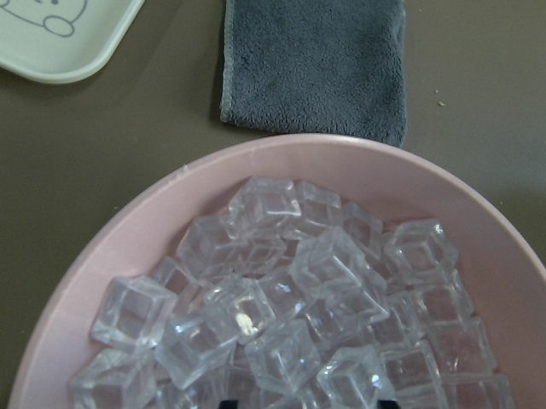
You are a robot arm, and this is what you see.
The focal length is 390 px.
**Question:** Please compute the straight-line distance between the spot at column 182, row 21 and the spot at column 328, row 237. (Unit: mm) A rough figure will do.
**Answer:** About 182 mm apart.

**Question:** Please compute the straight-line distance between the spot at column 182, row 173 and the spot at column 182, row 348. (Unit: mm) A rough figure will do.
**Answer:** About 73 mm apart.

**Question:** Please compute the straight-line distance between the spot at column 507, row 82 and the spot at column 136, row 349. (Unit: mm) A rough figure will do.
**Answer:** About 320 mm apart.

